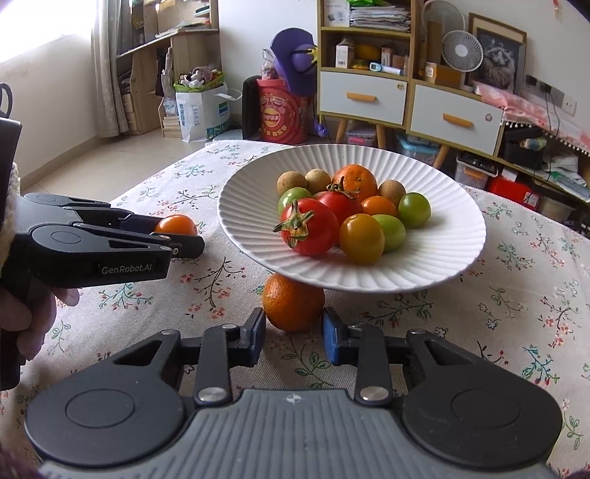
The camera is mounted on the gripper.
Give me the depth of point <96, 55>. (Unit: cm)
124.2 centimeters
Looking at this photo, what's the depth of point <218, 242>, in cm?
23.0 centimeters
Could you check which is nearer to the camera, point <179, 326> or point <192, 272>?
point <179, 326>
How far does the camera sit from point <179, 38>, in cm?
113.4 centimeters
